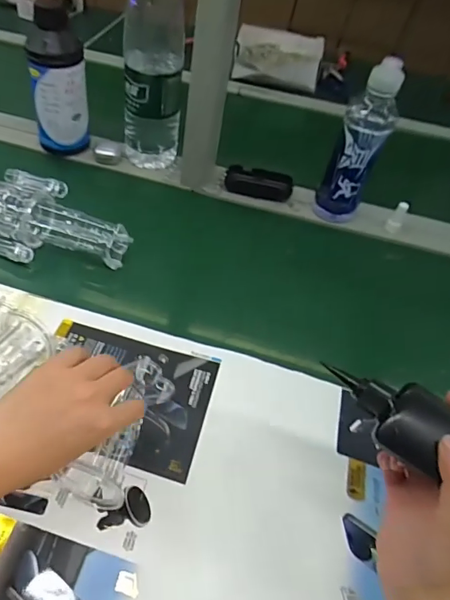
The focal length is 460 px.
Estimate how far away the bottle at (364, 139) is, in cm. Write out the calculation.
Opposite edges: (394, 56), (332, 222)
Real size ≈ 26.1 cm
Size in pixels = √((394 − 332)² + (222 − 56)²) = 177 px
Distance from the camera = focal length × real size ÷ size in pixels = 460 × 26.1 ÷ 177 = 67.8 cm
